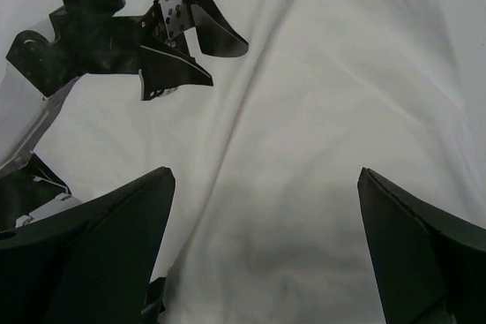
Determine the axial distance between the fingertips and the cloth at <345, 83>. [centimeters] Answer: 7.6
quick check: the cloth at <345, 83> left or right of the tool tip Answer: right
